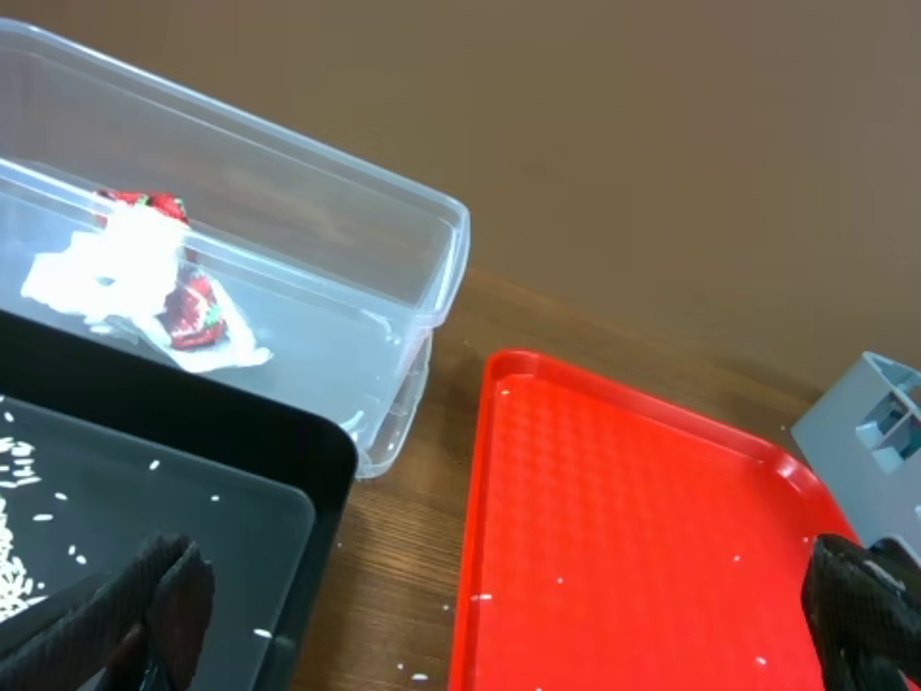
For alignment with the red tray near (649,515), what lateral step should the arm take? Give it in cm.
right: 9.2
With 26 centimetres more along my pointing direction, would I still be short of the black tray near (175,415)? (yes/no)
no
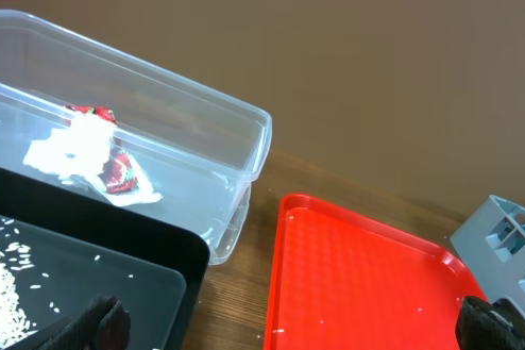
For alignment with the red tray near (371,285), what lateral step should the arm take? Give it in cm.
right: 9.2
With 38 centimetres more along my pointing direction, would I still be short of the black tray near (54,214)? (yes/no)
no
